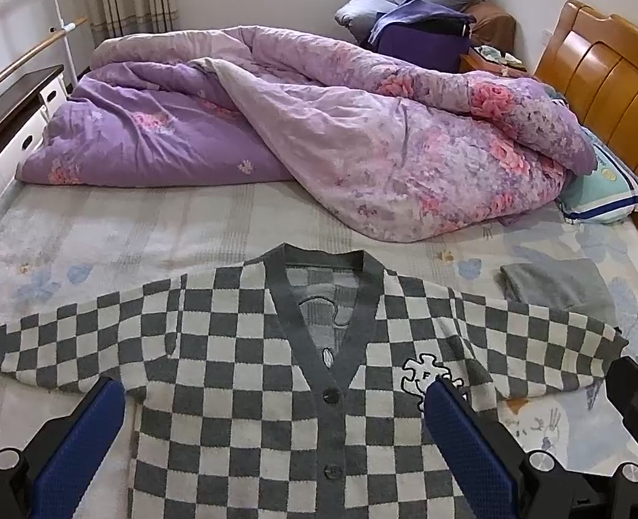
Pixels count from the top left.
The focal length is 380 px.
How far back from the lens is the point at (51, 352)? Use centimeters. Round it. Around 55 centimeters.
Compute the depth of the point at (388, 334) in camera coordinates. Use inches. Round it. The depth is 26 inches.
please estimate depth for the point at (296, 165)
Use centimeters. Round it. It's about 85 centimeters away.
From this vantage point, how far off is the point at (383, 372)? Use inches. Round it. Maybe 24 inches.
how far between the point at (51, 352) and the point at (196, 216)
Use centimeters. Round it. Around 43 centimeters, point to point.
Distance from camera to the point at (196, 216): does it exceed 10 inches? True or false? True
